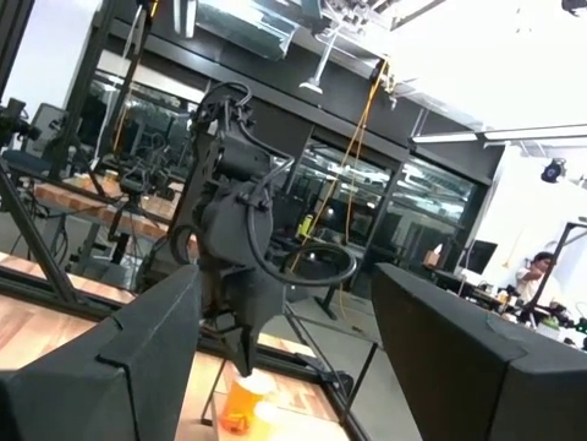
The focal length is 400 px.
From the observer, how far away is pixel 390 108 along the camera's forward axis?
15.712 feet

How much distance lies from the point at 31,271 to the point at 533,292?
14.236 ft

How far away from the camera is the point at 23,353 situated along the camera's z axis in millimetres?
511

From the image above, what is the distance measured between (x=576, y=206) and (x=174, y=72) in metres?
4.406

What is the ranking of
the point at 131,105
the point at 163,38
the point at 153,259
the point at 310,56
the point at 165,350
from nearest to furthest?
the point at 165,350 → the point at 153,259 → the point at 131,105 → the point at 163,38 → the point at 310,56

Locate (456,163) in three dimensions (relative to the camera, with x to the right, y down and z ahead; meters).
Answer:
(1.982, -0.698, 4.975)

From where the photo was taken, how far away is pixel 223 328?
0.431 meters

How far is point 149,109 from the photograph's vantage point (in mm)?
3627

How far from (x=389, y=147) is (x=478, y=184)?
50.19 inches

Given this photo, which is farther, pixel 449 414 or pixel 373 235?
pixel 373 235

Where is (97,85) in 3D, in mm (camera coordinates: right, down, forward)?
(-1790, -1232, 3423)

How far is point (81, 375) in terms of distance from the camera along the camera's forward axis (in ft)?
0.166

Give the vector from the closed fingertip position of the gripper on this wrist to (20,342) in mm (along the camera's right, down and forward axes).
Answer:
(-396, 157, 422)

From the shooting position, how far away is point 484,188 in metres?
5.090

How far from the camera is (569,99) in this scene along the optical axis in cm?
379.6

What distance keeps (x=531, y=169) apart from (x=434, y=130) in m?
1.153

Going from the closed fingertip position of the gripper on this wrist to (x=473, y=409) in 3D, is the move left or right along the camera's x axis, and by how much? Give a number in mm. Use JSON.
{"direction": "right", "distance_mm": 29}

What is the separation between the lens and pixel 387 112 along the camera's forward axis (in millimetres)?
4780

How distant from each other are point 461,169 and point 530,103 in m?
1.107

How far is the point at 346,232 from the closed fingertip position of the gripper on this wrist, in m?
4.618

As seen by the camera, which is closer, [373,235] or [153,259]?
[153,259]

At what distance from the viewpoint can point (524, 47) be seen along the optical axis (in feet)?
10.968

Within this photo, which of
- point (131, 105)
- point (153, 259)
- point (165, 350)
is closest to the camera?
point (165, 350)

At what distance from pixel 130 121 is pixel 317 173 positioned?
2.114 m

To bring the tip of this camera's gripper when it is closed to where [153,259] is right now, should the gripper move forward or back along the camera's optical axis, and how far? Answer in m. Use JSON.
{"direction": "forward", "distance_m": 0.560}

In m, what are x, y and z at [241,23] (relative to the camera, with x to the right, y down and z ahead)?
(-0.538, -2.008, 3.969)
